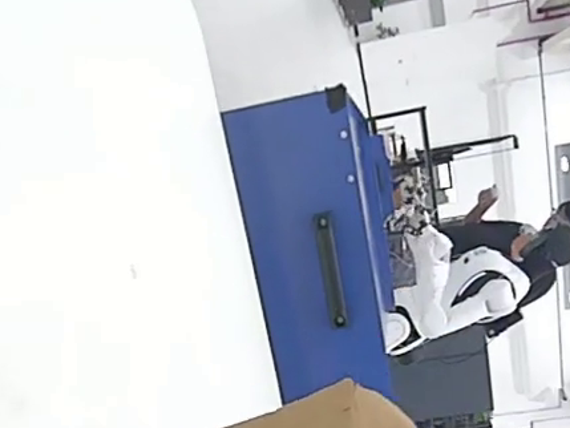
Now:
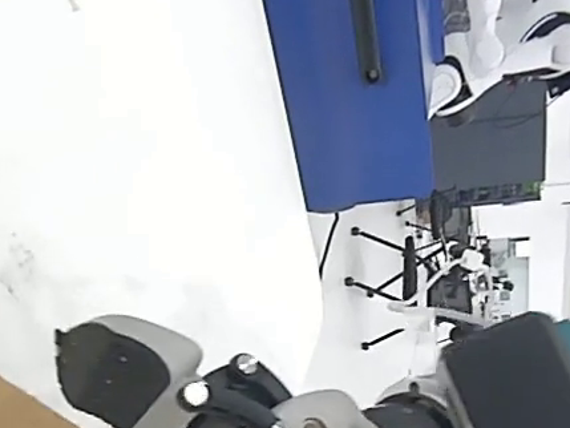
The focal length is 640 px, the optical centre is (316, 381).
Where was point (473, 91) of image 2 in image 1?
[421, 334]
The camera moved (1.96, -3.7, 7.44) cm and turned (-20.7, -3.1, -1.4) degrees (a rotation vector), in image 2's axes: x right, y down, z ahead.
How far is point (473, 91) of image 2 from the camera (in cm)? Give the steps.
In image 1: (421, 334)
Lens distortion: small
Without the rotation = (421, 334) rotated by (20.7, 3.1, 1.4) degrees = (474, 85)
Parallax in y = 85 - 91 = -6 px, too small to triangulate
Estimated depth ~ 229.2 cm
